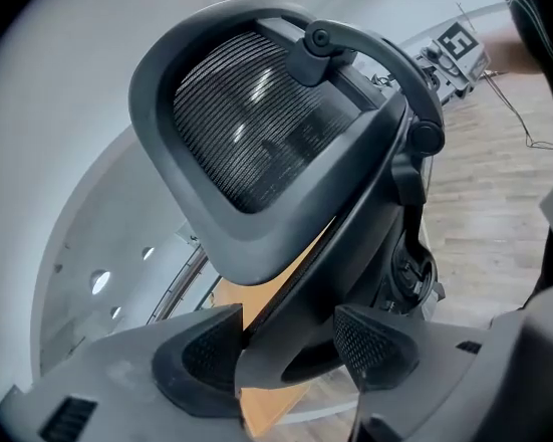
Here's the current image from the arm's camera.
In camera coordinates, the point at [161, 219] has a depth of four hundred seventy-one centimetres.
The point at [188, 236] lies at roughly six hundred forty-four centimetres from the camera.
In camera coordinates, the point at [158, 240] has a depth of four hundred seventy-nine centimetres.
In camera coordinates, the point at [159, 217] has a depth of four hundred fifty-nine centimetres.
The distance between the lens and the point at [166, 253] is five hundred thirty-three centimetres.
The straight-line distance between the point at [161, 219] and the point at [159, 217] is fourteen centimetres.
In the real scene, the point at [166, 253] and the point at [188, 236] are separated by one hundred thirty-one centimetres, point to point.
